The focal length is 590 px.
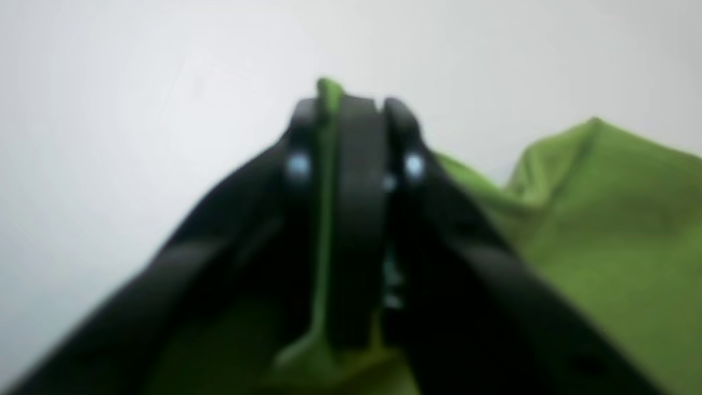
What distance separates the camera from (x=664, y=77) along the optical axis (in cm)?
21.1

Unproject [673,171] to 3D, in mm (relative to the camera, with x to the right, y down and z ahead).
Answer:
(101, -8, 187)

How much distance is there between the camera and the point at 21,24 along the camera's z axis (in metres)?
0.17

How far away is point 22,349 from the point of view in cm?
14.6

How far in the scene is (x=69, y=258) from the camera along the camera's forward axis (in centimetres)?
15.4

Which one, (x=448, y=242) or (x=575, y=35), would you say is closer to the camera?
(x=448, y=242)

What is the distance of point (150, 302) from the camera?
7.1 centimetres

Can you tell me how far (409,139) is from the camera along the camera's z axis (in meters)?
0.11

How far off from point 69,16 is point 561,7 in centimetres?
16.5

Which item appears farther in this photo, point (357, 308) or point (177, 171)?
point (177, 171)

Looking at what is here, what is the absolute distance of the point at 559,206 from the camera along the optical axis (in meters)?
0.17

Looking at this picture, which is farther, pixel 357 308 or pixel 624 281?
pixel 624 281

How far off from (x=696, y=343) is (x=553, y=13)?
11.6cm

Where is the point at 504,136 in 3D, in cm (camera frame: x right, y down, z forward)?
(4.9, -2.0, 19.0)

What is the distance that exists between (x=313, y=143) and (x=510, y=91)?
112 mm

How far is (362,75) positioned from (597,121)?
80 mm

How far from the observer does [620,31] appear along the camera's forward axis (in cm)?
21.2

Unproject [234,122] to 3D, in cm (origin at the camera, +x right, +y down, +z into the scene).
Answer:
(-3.5, -2.2, 17.3)

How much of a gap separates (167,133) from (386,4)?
0.08 m

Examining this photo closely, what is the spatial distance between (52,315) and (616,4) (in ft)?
0.69

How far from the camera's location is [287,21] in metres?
0.18
